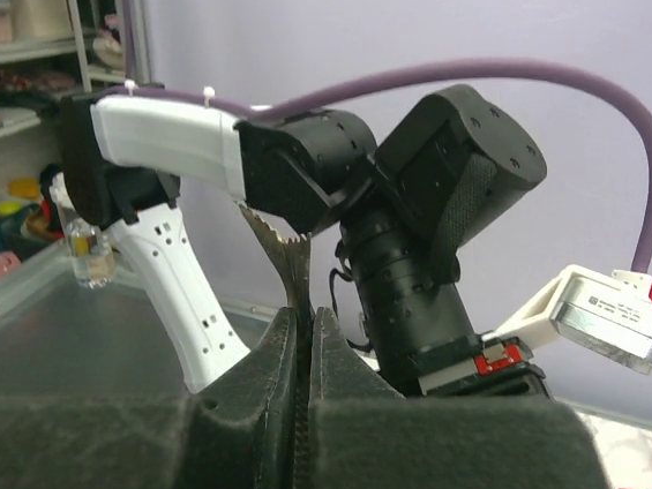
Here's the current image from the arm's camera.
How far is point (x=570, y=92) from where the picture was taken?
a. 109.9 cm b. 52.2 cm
b. 52.2 cm
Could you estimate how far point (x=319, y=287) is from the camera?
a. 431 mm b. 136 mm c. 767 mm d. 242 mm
c. 767 mm
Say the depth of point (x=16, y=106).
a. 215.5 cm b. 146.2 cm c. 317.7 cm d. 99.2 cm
a. 215.5 cm
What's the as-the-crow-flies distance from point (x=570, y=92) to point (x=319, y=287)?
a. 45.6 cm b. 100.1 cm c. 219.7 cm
a. 45.6 cm
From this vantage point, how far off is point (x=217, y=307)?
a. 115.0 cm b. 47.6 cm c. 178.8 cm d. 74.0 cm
b. 47.6 cm
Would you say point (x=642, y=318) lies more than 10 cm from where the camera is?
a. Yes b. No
a. Yes
